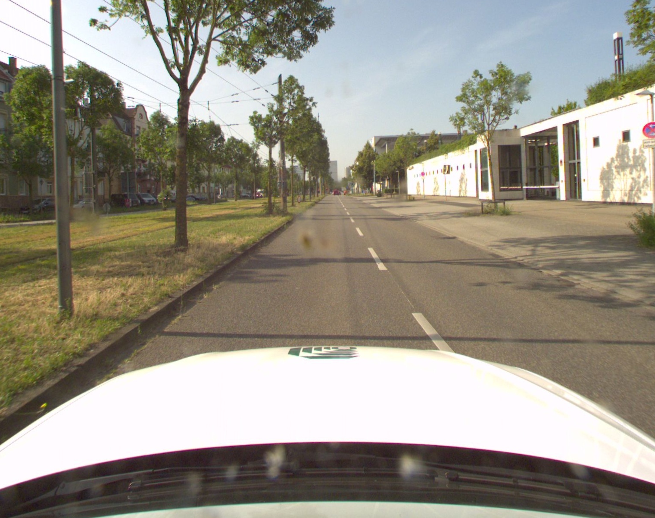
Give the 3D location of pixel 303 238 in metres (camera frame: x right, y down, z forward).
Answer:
(-0.75, -0.66, 13.00)

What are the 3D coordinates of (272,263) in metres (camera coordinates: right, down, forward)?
(-1.14, 0.07, 8.67)

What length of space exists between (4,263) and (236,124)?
18.1 meters

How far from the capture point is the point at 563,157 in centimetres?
2645

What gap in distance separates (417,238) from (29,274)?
9638 mm

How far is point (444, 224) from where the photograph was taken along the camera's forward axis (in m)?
17.1

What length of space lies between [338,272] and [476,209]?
1782cm

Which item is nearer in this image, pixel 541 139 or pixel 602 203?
pixel 602 203

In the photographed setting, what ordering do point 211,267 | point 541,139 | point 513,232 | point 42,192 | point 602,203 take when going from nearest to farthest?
point 211,267, point 513,232, point 602,203, point 541,139, point 42,192

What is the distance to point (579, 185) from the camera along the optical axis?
84.1 ft

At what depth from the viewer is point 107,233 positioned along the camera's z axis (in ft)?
47.8

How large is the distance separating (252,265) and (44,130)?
22.3 meters

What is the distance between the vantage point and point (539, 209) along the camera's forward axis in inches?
824

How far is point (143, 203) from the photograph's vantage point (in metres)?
50.8

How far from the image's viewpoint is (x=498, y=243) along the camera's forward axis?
1127 cm

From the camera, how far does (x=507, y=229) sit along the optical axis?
13.9m

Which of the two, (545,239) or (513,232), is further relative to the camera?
(513,232)

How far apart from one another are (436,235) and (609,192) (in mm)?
15038

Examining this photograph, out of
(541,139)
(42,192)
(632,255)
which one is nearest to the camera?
(632,255)

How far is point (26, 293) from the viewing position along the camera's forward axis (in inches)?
221

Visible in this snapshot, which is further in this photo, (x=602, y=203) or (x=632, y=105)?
(x=602, y=203)

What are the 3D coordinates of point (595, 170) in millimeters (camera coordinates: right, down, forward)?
(15195, -5000, 23578)

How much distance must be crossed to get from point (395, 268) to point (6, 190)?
50.9m
